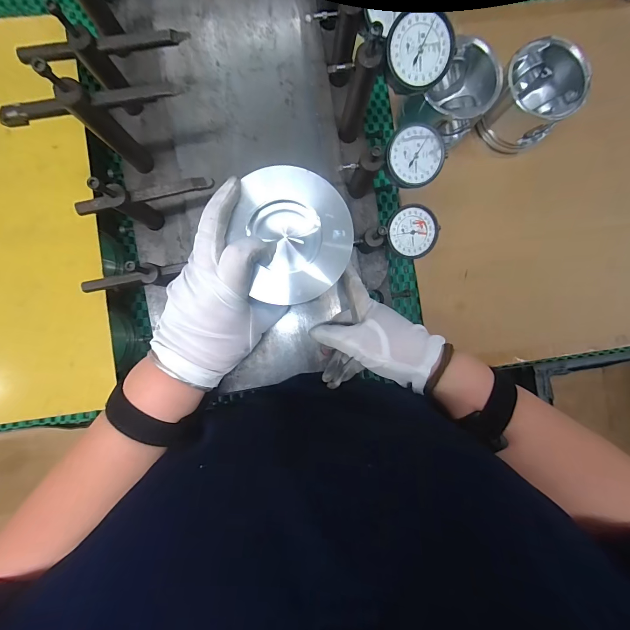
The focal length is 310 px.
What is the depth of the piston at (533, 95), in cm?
45.8
